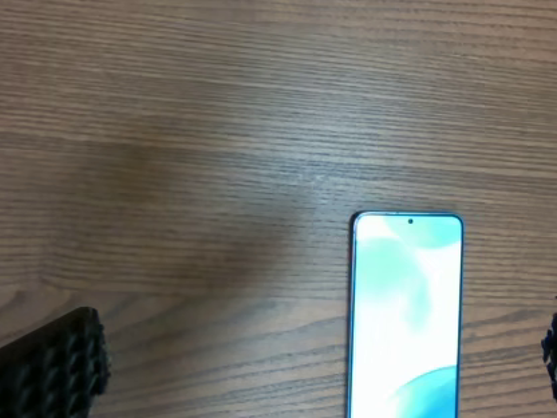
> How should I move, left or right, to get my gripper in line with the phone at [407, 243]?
Right.
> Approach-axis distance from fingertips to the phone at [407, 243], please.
16.2 centimeters.
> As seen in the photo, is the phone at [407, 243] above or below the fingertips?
Above.
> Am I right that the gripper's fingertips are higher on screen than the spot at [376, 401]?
Yes.
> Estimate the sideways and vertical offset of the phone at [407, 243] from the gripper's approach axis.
6.0 centimeters right and 8.9 centimeters down.
